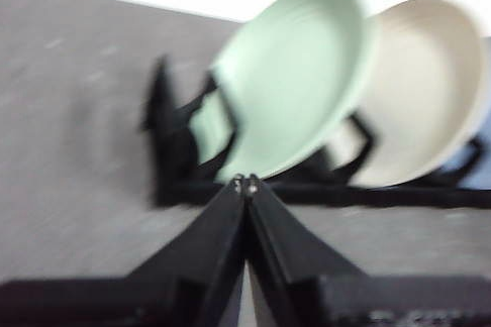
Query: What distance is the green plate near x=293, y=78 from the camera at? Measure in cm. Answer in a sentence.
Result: The z-distance from the camera to the green plate near x=293, y=78 is 42.1 cm.
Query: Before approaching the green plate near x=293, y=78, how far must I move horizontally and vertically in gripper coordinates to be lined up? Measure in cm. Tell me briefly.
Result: Move 4.5 cm to the right and 5.9 cm down.
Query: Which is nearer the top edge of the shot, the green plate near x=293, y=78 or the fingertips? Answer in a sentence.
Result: The green plate near x=293, y=78 is nearer the top of the shot than the fingertips.
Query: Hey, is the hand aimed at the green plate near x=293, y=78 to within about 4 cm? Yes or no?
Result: no
